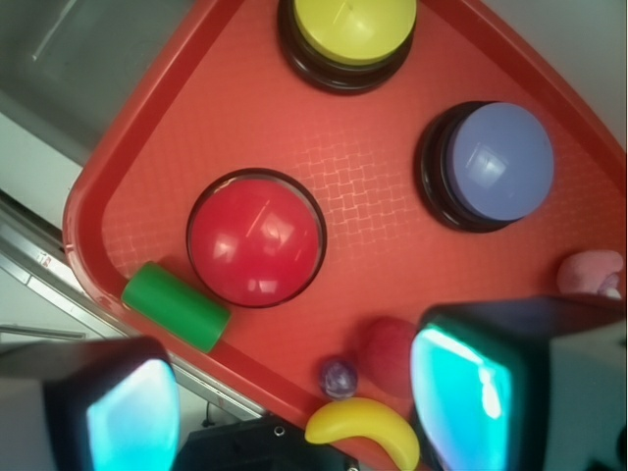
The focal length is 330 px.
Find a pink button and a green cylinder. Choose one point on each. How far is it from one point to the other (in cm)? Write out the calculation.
Pink button: pixel (256, 228), depth ~ 16.7 cm
Green cylinder: pixel (155, 293), depth ~ 18.0 cm
Offset across the image ~ 6.9 cm
Depth offset = 18.0 - 16.7 = 1.3 cm
Distance = sqrt(offset across the image**2 + depth offset**2) = sqrt(6.9**2 + 1.3**2) = 7.0 cm
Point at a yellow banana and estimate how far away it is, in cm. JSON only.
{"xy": [356, 416], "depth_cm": 19.7}
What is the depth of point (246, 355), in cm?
21.4
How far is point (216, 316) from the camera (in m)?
0.187
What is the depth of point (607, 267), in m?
0.203
